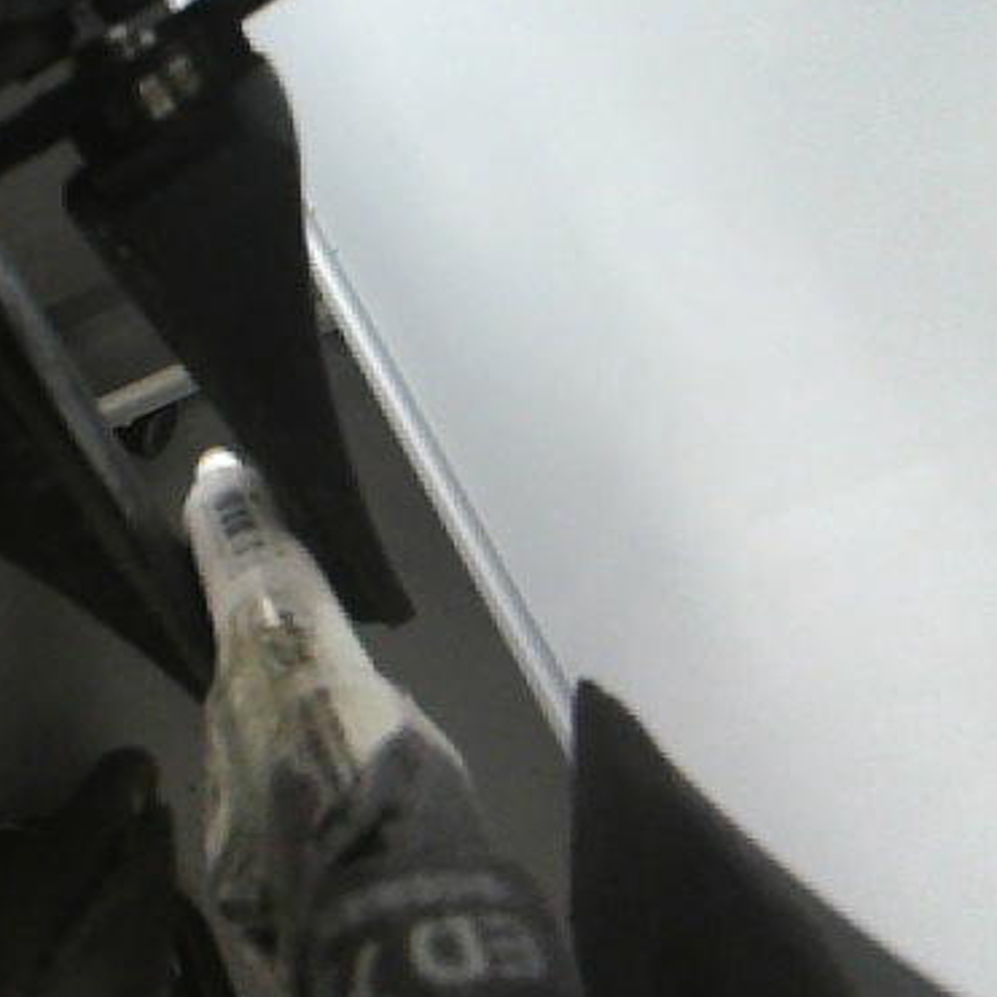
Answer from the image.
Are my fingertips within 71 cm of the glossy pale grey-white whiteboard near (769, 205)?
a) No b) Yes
b) Yes
